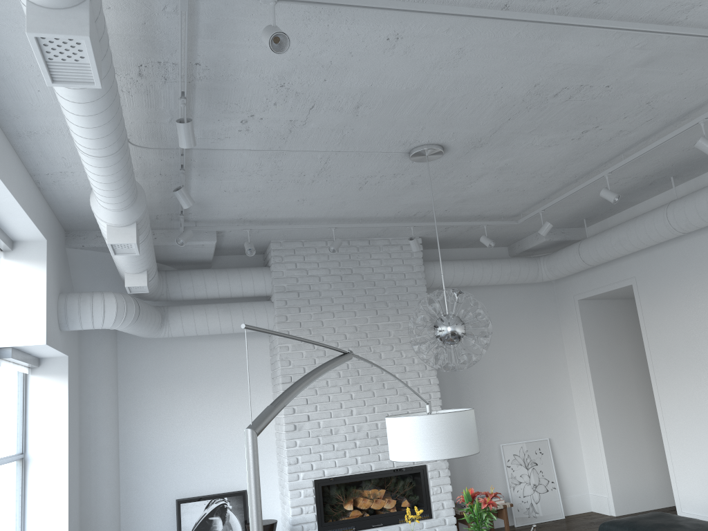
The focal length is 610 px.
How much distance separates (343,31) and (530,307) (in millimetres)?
5494

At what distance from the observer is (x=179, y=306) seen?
19.9 feet

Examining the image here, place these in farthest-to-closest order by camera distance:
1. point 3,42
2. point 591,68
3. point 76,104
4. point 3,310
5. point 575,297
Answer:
point 575,297 > point 3,310 > point 591,68 > point 3,42 > point 76,104

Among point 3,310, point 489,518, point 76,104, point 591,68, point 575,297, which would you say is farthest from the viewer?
point 575,297

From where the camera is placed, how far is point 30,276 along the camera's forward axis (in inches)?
176

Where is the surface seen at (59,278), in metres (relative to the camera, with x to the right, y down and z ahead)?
(-2.39, 0.10, 4.97)

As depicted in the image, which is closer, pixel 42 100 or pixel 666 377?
pixel 42 100

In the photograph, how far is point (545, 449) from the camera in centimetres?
717

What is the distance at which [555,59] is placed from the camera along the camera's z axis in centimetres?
327

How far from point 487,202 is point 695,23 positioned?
277cm

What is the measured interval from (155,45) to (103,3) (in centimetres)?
34

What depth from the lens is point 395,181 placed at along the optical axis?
491cm

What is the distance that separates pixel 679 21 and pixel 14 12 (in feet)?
9.97

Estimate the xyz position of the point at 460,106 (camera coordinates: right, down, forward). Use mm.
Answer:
(647, -961, 3714)

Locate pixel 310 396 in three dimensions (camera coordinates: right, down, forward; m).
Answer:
(-0.43, 1.29, 6.04)

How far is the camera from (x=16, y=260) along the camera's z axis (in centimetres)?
446

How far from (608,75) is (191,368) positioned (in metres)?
4.75

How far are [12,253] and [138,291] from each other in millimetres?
982

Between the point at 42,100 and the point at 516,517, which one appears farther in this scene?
the point at 516,517

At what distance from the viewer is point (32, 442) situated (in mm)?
5040

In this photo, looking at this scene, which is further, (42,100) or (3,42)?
(42,100)

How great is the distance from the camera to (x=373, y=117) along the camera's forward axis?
3.75 metres

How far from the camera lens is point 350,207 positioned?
5.47 meters
